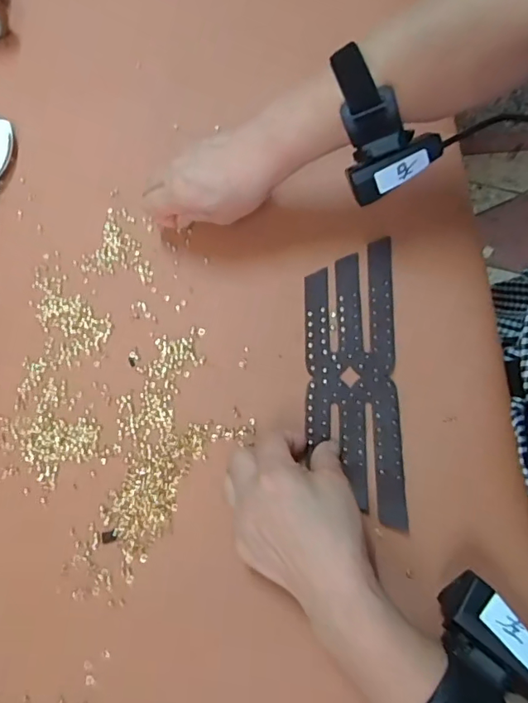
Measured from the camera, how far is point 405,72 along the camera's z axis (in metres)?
0.326

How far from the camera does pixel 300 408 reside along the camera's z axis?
1.295 ft

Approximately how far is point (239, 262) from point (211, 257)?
0.025 metres

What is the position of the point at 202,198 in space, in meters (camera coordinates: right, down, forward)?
(-0.046, -0.114, 0.389)

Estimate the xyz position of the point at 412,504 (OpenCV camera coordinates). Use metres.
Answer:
(0.109, 0.112, 0.382)

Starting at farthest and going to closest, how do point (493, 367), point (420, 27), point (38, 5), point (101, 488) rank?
point (38, 5) → point (493, 367) → point (101, 488) → point (420, 27)

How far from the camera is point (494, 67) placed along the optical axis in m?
0.315

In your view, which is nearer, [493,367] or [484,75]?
[484,75]

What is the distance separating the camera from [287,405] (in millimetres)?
396

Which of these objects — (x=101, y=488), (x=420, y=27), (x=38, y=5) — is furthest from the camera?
(x=38, y=5)

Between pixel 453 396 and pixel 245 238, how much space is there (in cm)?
21.8

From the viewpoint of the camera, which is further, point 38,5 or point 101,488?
point 38,5

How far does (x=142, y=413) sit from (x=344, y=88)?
272mm

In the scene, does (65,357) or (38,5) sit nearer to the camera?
(65,357)

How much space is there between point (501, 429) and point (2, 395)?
39.7 cm

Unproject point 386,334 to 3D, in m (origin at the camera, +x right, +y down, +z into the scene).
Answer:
(0.096, -0.013, 0.406)

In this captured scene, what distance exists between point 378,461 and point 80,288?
279 millimetres

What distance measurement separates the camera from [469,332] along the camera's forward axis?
434 millimetres

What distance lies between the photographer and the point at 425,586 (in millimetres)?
348

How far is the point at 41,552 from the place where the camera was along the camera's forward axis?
14.64 inches

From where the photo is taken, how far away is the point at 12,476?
0.391 m

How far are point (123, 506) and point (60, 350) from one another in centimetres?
13.7

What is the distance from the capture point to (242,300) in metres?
0.427
